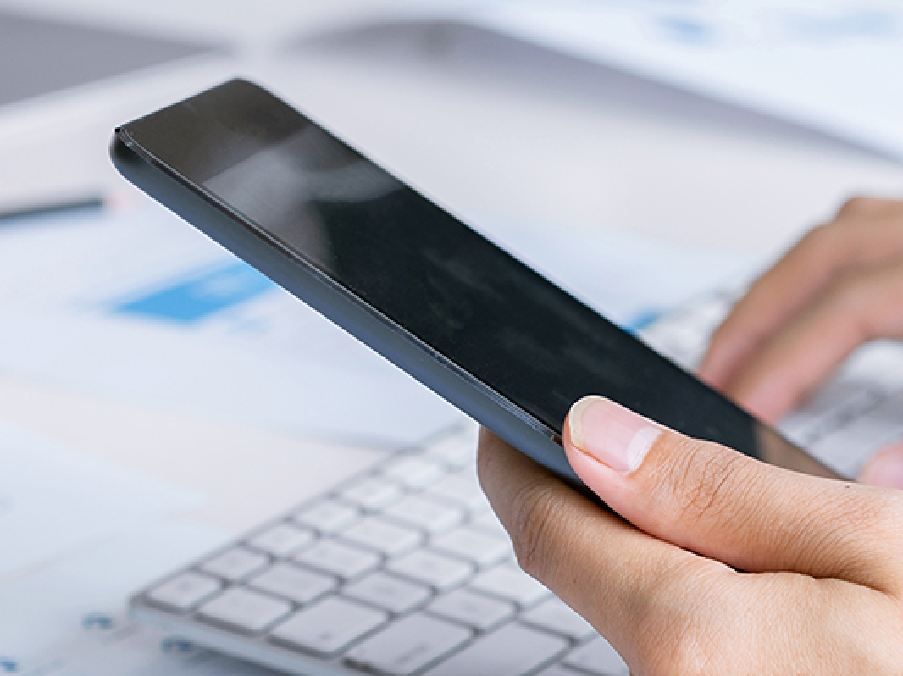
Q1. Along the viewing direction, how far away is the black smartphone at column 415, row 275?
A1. About 38.5 centimetres from the camera.

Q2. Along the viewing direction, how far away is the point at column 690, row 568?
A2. About 36.8 centimetres from the camera.

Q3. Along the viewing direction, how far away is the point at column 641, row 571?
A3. About 37.0 centimetres from the camera.

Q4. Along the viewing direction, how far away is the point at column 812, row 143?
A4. About 79.8 centimetres from the camera.

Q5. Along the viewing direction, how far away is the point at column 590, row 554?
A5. About 37.5 centimetres from the camera.

